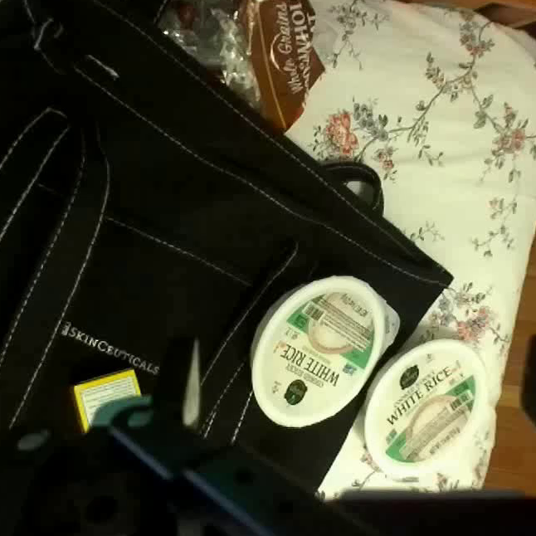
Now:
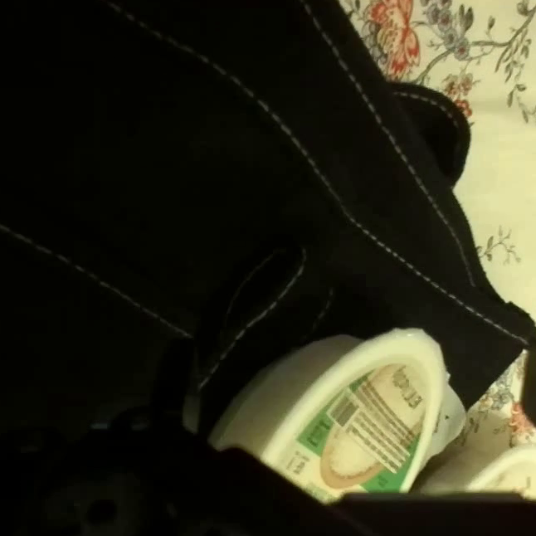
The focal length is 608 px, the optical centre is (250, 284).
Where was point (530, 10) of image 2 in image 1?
[426, 106]
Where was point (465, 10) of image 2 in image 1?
[382, 117]
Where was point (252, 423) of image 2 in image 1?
[271, 316]
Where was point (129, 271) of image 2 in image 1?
[220, 258]
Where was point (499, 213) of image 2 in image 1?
[423, 215]
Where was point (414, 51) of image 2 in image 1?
[354, 142]
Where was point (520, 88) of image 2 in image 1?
[426, 147]
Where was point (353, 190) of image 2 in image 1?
[318, 215]
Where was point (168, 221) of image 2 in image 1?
[233, 237]
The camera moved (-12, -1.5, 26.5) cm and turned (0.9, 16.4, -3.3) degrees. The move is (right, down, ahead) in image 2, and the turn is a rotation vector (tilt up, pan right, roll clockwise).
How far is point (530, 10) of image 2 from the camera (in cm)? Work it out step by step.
In image 1: (426, 106)
Lens distortion: small
Corrected for the turn = (426, 106) rotated by (-0.9, -16.4, 3.3) degrees = (256, 129)
Disparity in x = 256 - 530 = -274 px
Pixels from centre = 256 - 250 = 6 px
Depth = (focal length * move right - pixels from centre * move ahead) / disparity = (608 * (-12) - 6 * 26.5) / (-274) = (-7296 - 159) / (-274) = -7455 / (-274) = 27.2 cm
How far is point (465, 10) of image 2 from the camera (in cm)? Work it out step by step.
In image 1: (382, 117)
Lens distortion: small
Corrected for the turn = (382, 117) rotated by (-0.9, -16.4, 3.3) degrees = (215, 134)
Disparity in x = 215 - 465 = -250 px
Pixels from centre = 215 - 250 = -35 px
Depth = (focal length * move right - pixels from centre * move ahead) / disparity = (608 * (-12) - (-35) * 26.5) / (-250) = (-7296 - (-927.5)) / (-250) = -6368.5 / (-250) = 25.5 cm
